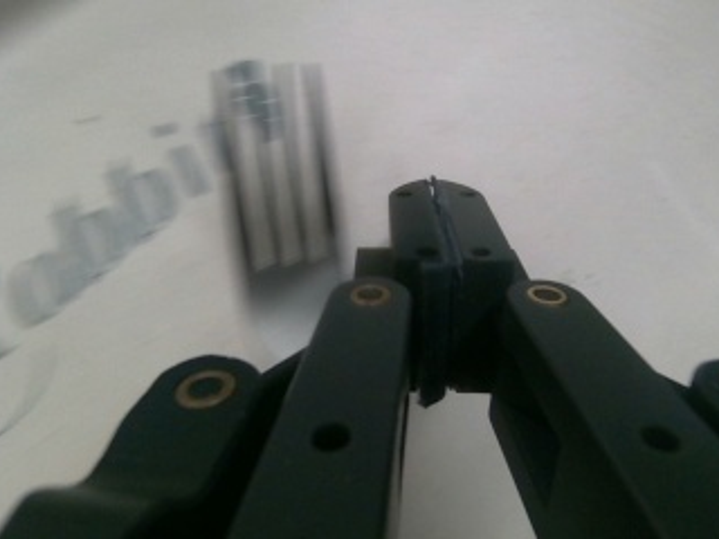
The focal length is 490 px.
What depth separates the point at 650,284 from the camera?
0.416 feet

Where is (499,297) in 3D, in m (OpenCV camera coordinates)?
(0.024, 0.005, 0.083)

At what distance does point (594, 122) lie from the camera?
0.128 metres

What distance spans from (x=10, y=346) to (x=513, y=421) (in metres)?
0.097

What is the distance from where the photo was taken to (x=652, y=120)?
5.19 inches

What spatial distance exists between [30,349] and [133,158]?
0.143 feet

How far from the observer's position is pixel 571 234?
0.124m

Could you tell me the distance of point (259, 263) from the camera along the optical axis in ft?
0.363

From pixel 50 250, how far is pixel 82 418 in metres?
0.035

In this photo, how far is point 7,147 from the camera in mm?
104

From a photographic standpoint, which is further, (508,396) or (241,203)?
(241,203)

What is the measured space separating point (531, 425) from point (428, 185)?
58 mm

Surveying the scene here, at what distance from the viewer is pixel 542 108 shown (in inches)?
4.96

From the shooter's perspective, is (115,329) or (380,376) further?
(115,329)

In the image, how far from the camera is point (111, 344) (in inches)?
4.11

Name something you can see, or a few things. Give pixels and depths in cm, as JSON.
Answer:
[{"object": "tines", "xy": [275, 169], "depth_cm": 11.3}]

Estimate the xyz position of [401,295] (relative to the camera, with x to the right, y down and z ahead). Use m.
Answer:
(0.007, 0.004, 0.078)

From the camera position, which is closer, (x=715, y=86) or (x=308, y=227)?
(x=308, y=227)
